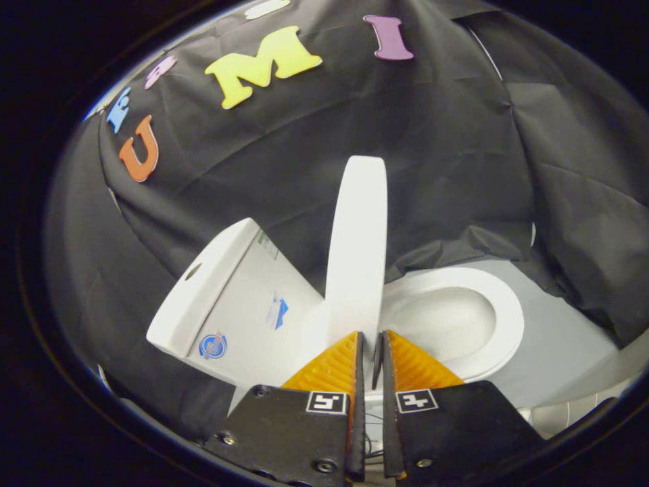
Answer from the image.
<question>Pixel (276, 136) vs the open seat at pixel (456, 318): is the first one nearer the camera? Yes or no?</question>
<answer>No.</answer>
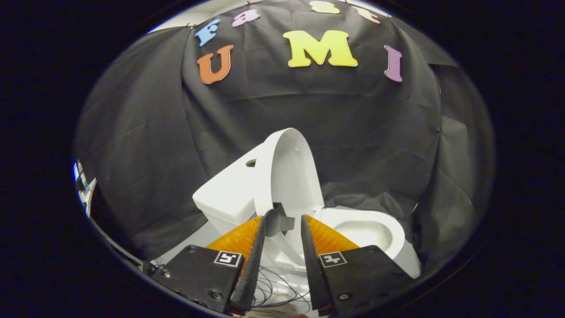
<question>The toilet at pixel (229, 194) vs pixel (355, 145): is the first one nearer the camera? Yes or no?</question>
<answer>Yes.</answer>
